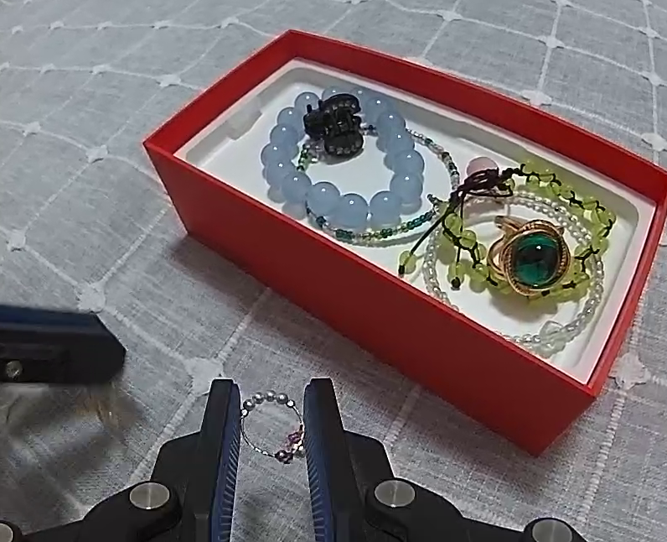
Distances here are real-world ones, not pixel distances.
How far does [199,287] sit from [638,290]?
16.6 centimetres

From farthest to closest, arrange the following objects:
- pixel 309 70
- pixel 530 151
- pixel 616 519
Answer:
pixel 309 70 → pixel 530 151 → pixel 616 519

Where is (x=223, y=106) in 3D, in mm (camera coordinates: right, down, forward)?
(-46, -71, 210)

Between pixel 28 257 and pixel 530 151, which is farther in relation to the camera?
pixel 28 257

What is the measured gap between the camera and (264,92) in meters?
0.22

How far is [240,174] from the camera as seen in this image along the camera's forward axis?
19.8 cm

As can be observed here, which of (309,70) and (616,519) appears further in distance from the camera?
(309,70)

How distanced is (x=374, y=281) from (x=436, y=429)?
0.200ft

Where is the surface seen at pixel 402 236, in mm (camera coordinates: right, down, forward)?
(23, -11, 170)

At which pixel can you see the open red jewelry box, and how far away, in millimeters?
(373, 318), 164 millimeters

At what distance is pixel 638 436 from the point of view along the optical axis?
0.15m

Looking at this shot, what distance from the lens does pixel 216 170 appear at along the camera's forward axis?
0.20 meters

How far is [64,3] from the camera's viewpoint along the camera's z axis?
0.44 meters

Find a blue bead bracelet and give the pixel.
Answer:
[345, 200]

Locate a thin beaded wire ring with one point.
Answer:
[268, 429]

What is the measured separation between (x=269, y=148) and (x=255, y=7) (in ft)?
0.72

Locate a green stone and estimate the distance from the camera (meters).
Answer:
(531,263), 0.145 meters

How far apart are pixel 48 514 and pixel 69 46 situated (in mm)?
376

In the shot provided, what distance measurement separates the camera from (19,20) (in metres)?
0.44

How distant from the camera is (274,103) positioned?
21.7cm

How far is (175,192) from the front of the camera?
0.20 m
